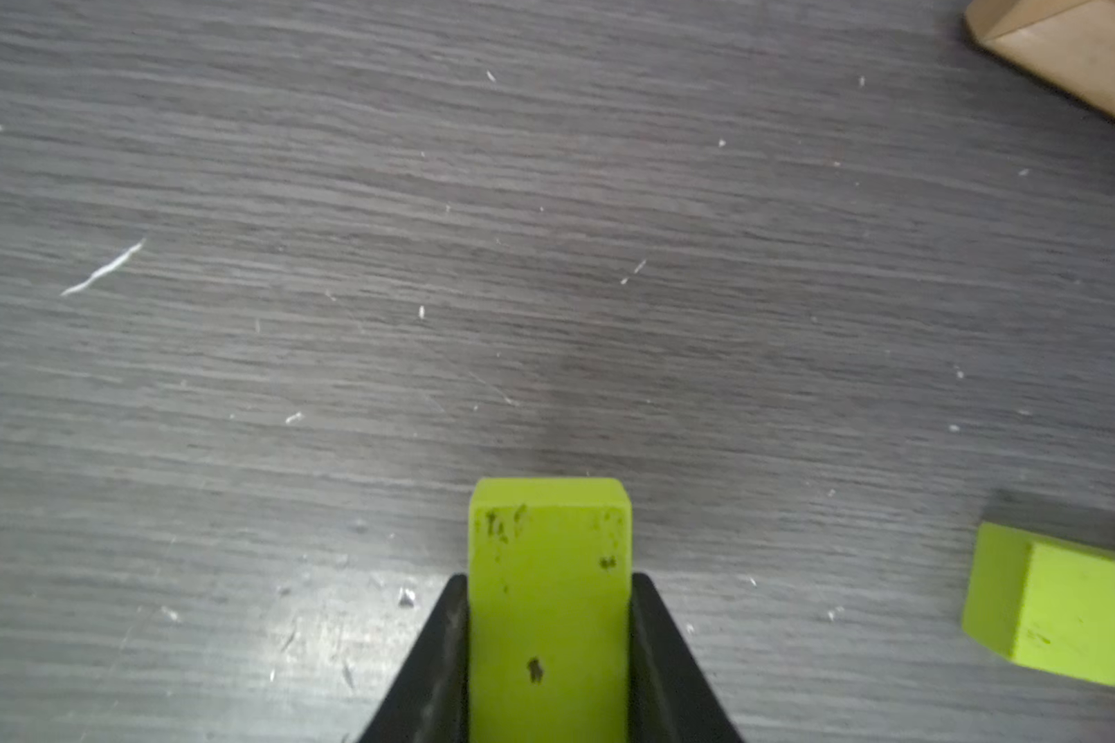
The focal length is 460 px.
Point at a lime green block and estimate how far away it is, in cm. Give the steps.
Location: (549, 528)
Endpoints: (470, 610), (628, 610)
Size in the image = 628 - 470 = 158 px
Physical size: about 2.8 cm
Depth = focal length * physical size / size in the image = 460 * 2.8 / 158 = 8.2 cm
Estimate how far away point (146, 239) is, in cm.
12.2
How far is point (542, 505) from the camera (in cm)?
8.7
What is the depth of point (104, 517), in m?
0.120
